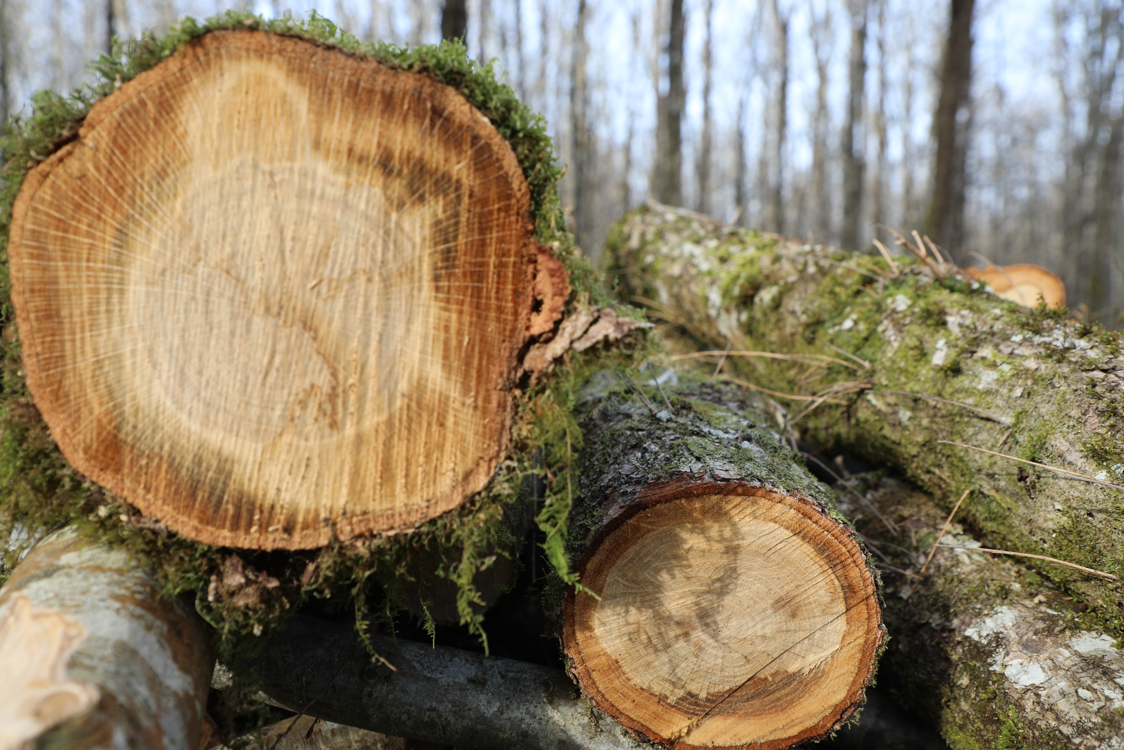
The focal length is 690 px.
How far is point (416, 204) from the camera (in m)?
0.345
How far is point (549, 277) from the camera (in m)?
0.358
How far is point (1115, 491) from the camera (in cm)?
45.3
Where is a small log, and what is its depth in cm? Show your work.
Location: (282, 291)
Endpoints: (8, 255), (579, 332)
Apparent size = √((579 - 8)² + (332 - 255)²) = 576 px
Physical size ≈ 29.0 cm
Depth = focal length × physical size / apparent size = 690 × 29.0 / 576 = 34.7 cm
